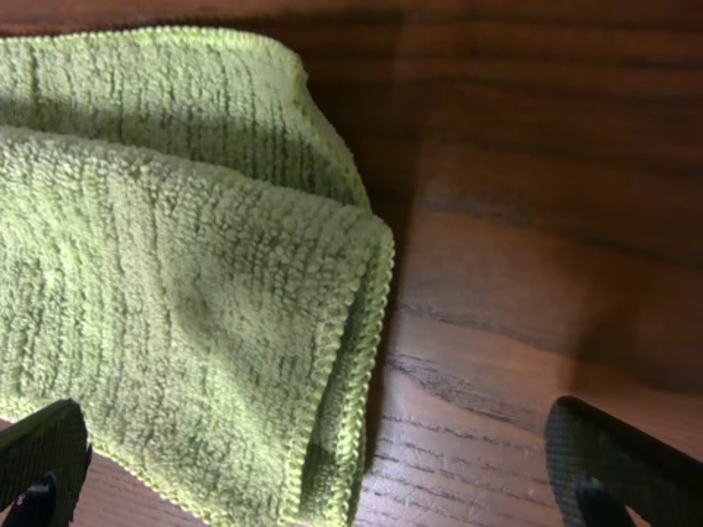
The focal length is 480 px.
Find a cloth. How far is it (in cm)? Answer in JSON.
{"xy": [119, 242], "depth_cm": 11.4}
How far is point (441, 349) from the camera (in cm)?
11.1
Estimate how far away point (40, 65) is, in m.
0.131
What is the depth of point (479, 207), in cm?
10.1
